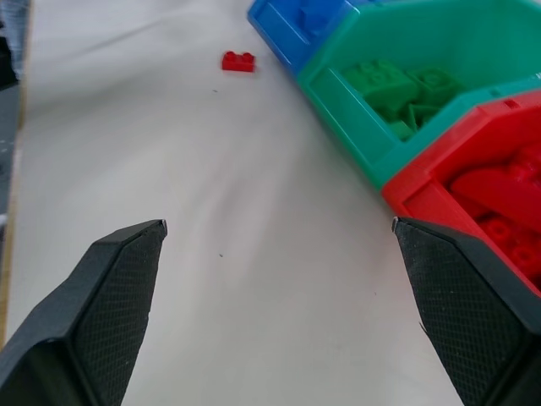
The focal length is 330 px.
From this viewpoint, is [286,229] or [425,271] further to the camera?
[286,229]

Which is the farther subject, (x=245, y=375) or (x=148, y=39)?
(x=148, y=39)

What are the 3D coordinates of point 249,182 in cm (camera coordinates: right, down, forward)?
(-1.2, -1.5, 24.8)

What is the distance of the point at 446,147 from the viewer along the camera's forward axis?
0.162 m

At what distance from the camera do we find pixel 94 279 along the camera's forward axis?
2.50 inches

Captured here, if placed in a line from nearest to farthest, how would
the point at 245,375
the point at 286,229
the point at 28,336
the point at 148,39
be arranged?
1. the point at 28,336
2. the point at 245,375
3. the point at 286,229
4. the point at 148,39

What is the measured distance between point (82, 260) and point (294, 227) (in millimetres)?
165

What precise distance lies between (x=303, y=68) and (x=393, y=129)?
85 millimetres

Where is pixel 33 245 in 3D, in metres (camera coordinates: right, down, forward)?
(-0.146, 0.027, 0.208)

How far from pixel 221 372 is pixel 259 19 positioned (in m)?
0.294

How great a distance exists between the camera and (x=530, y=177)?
7.00 inches

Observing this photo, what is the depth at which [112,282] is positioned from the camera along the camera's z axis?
67 mm

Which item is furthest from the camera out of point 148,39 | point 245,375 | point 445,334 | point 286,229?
point 148,39

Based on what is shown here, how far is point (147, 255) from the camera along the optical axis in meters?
0.088

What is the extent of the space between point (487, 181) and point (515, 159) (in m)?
0.034

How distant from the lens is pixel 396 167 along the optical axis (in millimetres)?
188

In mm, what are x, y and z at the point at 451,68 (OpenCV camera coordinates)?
(164, -118, 292)

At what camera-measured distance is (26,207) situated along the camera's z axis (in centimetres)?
22.5

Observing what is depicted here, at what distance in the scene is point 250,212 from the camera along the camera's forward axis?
0.231m

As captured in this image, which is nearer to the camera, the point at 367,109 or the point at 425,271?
the point at 425,271

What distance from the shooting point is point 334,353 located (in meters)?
0.175

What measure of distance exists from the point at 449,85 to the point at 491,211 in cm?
12.9

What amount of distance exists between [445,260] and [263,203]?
0.167 meters
